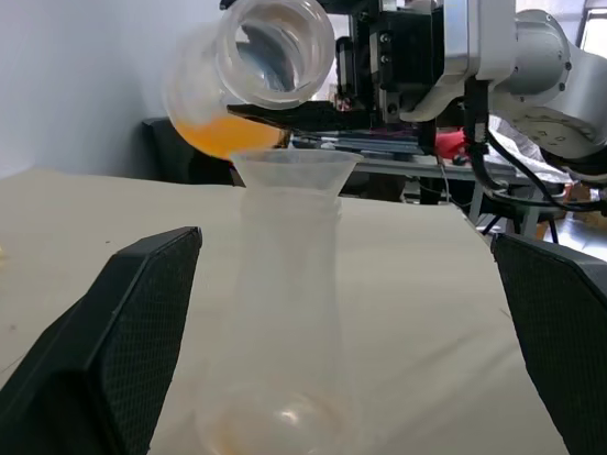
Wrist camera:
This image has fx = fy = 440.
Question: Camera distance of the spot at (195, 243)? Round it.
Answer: 4 inches

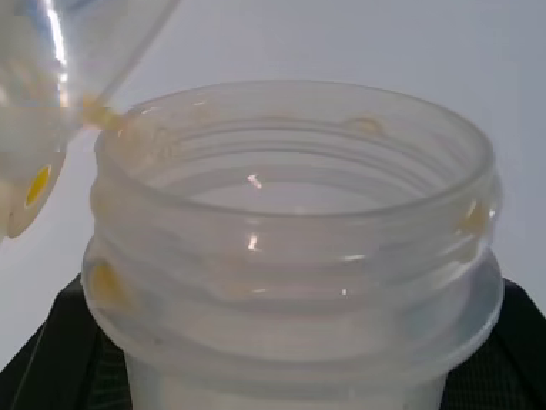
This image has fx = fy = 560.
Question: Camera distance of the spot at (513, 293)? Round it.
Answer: 3 inches

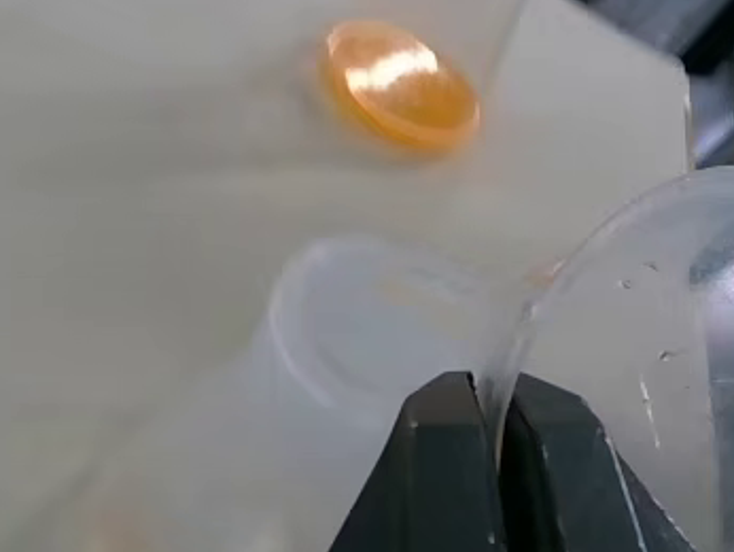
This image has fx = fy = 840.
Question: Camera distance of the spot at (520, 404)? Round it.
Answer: 3 inches

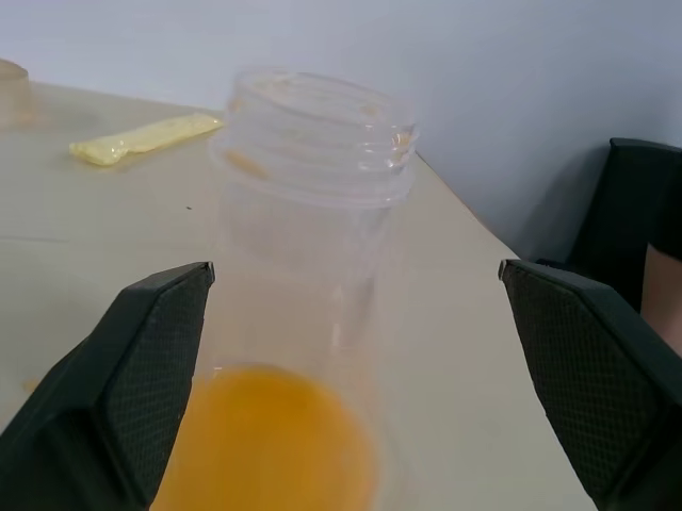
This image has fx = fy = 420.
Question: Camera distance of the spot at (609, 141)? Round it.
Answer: 33 inches

